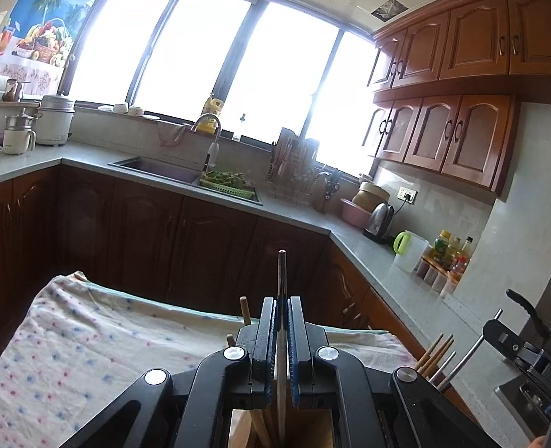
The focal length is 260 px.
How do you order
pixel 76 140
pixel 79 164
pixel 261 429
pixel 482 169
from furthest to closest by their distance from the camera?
pixel 76 140 > pixel 79 164 > pixel 482 169 > pixel 261 429

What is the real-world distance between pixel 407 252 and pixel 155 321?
39.31 inches

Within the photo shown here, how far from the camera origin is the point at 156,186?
1039mm

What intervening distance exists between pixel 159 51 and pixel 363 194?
1798mm

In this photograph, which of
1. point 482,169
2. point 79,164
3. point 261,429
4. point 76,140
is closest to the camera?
point 261,429

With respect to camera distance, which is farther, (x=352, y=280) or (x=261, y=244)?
(x=261, y=244)

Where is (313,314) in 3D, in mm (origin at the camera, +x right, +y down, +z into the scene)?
(176, 420, 1131)

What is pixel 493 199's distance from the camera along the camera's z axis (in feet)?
2.50

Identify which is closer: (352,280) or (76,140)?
(352,280)

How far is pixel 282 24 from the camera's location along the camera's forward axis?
1.51 m

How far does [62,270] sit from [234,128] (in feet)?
4.70

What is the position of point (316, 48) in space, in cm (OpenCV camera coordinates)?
(30.6, -134.9, 160.7)

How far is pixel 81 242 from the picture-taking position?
1047 mm

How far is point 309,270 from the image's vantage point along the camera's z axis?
1282 mm

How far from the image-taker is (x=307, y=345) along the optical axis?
79 mm

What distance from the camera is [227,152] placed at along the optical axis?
5.083ft

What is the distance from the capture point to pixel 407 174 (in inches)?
61.55

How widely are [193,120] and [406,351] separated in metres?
1.76

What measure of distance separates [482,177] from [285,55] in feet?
5.11

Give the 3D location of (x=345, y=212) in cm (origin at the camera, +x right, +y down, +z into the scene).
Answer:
(45.6, -8.0, 161.9)

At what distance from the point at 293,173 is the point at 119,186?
960 mm

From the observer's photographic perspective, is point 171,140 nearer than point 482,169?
No

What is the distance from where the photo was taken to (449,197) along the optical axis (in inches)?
45.87
